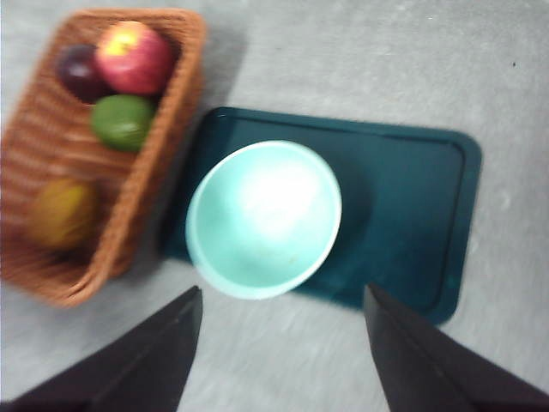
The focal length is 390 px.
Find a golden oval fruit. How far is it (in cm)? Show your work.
Location: (60, 212)
Edge pixels: (56, 250), (69, 177)
Span in pixels = sqrt((69 - 56)^2 + (250 - 177)^2) = 74 px
Actual span: about 6.9 cm
Depth = focal length * actual span / span in pixels = 390 * 6.9 / 74 = 36.4 cm
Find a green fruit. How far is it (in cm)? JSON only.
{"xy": [123, 123], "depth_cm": 36.6}
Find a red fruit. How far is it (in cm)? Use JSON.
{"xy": [133, 57], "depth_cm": 37.0}
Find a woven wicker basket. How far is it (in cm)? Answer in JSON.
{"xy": [164, 146], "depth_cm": 36.5}
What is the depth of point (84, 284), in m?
0.313
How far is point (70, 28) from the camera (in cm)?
43.9
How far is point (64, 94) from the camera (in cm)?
43.6
